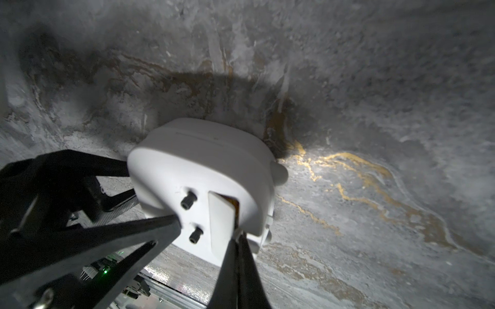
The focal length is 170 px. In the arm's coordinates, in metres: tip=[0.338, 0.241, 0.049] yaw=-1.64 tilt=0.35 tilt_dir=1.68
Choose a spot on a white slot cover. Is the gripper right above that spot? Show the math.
White slot cover: pixel (221, 222)
Going straight down, the gripper lands at: (260, 194)
Error right in the picture: about -0.013 m
Error up in the picture: about 0.011 m (measured in the arm's xy plane; from this camera angle, the point appears below the landing spot)
Picture right, in the arm's axes = (cos(yaw), sin(yaw)) = (cos(-1.64), sin(-1.64)) = (-0.069, -0.998)
Picture up, in the arm's axes = (-sin(yaw), cos(yaw)) = (0.998, -0.069)
Move = error right * picture right + error up * picture up = -0.013 * (-0.069, -0.998) + 0.011 * (0.998, -0.069) = (0.012, 0.012) m
Target = tip + move = (0.338, 0.241) + (0.012, 0.012) = (0.350, 0.253) m
Length of the move = sqrt(0.012^2 + 0.012^2) = 0.017 m
Lined up (within 0.02 m)? 0.017 < 0.02, so yes
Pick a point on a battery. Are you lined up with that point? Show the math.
Battery: pixel (234, 205)
Going straight down, the gripper lands at: (260, 194)
Error right in the picture: about -0.005 m
Error up in the picture: about 0.026 m (measured in the arm's xy plane; from this camera angle, the point appears below the landing spot)
Picture right, in the arm's axes = (cos(yaw), sin(yaw)) = (cos(-1.64), sin(-1.64)) = (-0.069, -0.998)
Picture up, in the arm's axes = (-sin(yaw), cos(yaw)) = (0.998, -0.069)
Move = error right * picture right + error up * picture up = -0.005 * (-0.069, -0.998) + 0.026 * (0.998, -0.069) = (0.026, 0.003) m
Target = tip + move = (0.338, 0.241) + (0.026, 0.003) = (0.364, 0.244) m
Length of the move = sqrt(0.026^2 + 0.003^2) = 0.026 m
Lined up (within 0.02 m)? 0.026 >= 0.02, so no
